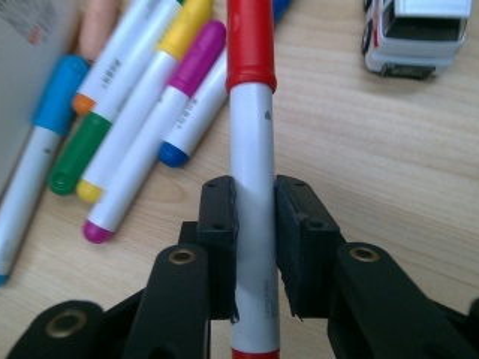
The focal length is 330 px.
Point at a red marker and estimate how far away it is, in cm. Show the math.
Position in the image: (252, 141)
Edge pixels: (233, 179), (274, 179)
Apparent size = 274 - 233 = 41 px
True size ≈ 1.3 cm
Depth = focal length * true size / apparent size = 330 * 1.3 / 41 = 10.5 cm
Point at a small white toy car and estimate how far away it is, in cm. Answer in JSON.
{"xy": [416, 29], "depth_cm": 14.3}
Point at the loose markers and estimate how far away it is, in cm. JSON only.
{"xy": [148, 112], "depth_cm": 17.4}
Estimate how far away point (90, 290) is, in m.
0.168
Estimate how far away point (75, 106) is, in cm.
18.2
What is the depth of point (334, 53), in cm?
17.9
